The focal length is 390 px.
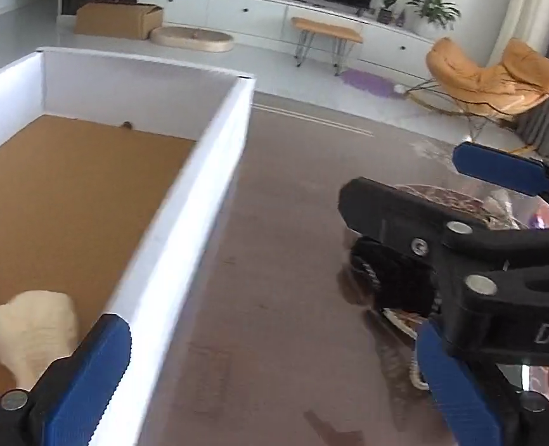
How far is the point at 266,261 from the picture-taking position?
14.19 inches

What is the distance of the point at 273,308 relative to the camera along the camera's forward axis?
320mm

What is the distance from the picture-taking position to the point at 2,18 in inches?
112.71

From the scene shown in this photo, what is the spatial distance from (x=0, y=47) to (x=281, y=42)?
217.1 cm

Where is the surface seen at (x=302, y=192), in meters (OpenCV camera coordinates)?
(0.032, -0.035, 0.458)

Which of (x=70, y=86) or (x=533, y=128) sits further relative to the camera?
(x=533, y=128)

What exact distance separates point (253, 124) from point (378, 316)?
359mm

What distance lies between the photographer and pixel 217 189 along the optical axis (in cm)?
37.1

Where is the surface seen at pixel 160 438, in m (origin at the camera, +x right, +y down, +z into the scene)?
(-0.073, 0.140, 0.218)

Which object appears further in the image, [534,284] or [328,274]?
[328,274]

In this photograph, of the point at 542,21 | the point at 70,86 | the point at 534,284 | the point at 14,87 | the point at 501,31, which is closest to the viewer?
the point at 534,284

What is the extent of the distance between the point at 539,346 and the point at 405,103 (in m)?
2.519

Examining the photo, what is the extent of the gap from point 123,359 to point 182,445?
0.154 meters

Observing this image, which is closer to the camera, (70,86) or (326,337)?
(326,337)

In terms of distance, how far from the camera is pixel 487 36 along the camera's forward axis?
98.99 inches

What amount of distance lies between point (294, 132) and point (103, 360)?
0.524 meters

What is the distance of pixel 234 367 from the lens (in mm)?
271

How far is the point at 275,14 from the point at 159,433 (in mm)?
2884

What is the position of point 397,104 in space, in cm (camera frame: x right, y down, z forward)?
(78.2, -74.8, 230.5)

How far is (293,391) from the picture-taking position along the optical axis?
0.264 meters

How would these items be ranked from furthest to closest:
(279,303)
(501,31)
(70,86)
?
(501,31), (70,86), (279,303)

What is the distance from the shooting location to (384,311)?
329 millimetres

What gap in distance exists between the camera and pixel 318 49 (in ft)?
8.736
